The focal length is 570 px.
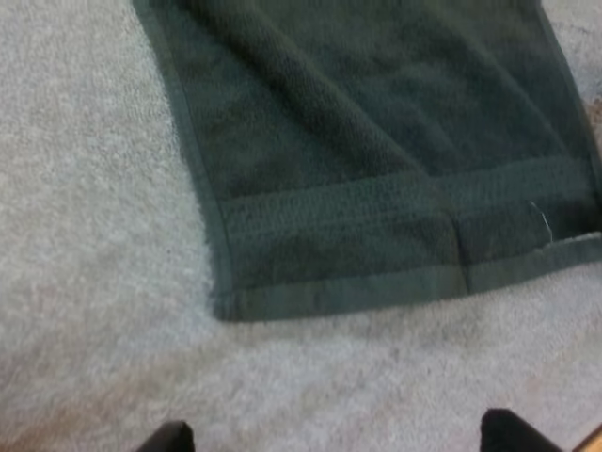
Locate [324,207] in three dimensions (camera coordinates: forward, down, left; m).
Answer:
(0.271, -0.014, -0.005)

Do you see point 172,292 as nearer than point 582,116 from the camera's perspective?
Yes

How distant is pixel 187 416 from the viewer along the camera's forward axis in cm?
23.4

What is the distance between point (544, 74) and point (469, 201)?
10.6 cm

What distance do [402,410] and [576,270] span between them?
0.432ft

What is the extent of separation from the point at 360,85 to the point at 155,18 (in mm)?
104

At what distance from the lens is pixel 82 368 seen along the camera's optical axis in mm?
225

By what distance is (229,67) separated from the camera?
27.5 cm

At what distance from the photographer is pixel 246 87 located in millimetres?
275

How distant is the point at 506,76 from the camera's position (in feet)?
1.07

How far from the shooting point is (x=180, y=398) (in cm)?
23.5

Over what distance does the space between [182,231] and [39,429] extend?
9.3cm

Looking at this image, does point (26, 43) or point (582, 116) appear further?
point (582, 116)

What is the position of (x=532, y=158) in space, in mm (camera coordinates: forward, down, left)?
(320, -43, -122)

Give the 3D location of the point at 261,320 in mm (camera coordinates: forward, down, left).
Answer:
(247, 36, 22)

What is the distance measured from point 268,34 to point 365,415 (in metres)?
0.18

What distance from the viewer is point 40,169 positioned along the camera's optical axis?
0.23 metres

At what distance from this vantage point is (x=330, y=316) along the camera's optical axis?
0.26m

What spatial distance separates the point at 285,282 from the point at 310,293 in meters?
0.01

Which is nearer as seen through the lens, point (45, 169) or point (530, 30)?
point (45, 169)

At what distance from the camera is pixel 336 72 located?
0.955 ft
